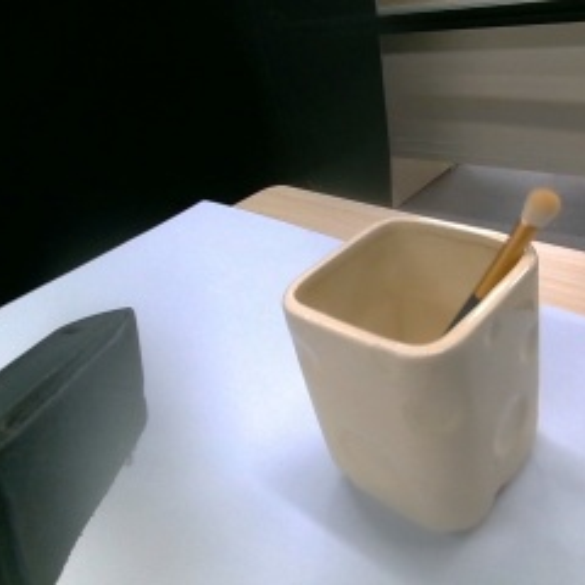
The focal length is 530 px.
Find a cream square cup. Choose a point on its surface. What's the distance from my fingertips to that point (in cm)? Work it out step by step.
Where the fingertips would meet: pixel (392, 322), depth ≈ 11.2 cm
Cream square cup: pixel (420, 386), depth ≈ 17.5 cm
Forward = object depth - fingertip depth = 17.5 - 11.2 = 6.3 cm
Right of the fingertips ≈ 1.4 cm
Down from the fingertips ≈ 2.5 cm
Straight-line distance = √(forward² + right² + down²) = √(6.3² + 1.4² + 2.5²) = 6.9 cm
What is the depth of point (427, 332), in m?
0.269
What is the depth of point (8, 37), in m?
0.829
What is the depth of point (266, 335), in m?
0.380
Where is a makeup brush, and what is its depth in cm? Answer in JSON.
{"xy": [542, 203], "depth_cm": 19.3}
